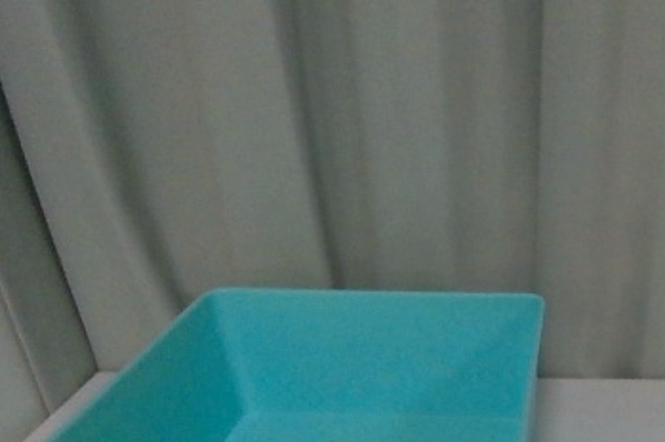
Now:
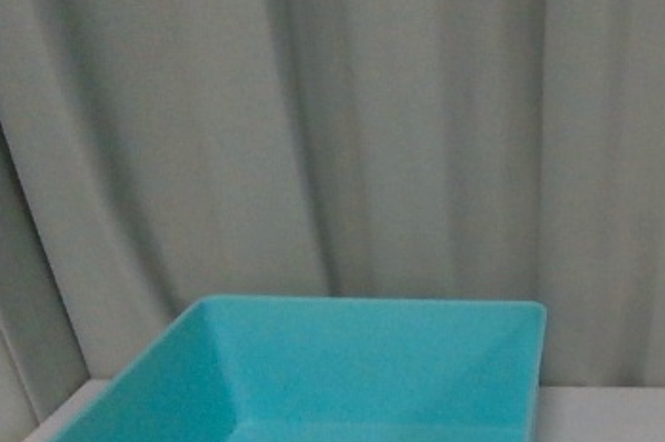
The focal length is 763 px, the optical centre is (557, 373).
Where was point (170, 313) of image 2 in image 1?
[177, 306]
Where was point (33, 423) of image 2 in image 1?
[43, 414]
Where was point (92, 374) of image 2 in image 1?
[100, 366]
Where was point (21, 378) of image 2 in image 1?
[31, 369]
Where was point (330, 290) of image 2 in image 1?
[333, 282]
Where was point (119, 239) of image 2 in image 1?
[126, 233]
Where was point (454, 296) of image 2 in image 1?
[454, 289]
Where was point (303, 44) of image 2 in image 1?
[308, 42]
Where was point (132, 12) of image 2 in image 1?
[141, 11]
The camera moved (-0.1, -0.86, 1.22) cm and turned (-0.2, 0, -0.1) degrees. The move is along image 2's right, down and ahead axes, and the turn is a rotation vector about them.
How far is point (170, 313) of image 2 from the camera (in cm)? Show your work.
Match in image 1: (177, 306)
Lens distortion: small
With the camera's turn undone = (177, 306) rotated by (0.2, 0, 0.1) degrees = (177, 303)
Shift in y = 303 - 313 = -10 px
Pixels from centre = 303 - 373 = -70 px
Depth = (focal length * move down - pixels from centre * move ahead) / shift = (763 * (-0.86) - (-70) * 1.22) / (-10) = (-656.18 - (-85.4)) / (-10) = -570.78 / (-10) = 57.1 cm
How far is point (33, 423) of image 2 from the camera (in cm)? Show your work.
Match in image 1: (43, 414)
Lens distortion: too large to triangulate
Depth ~ 56.2 cm
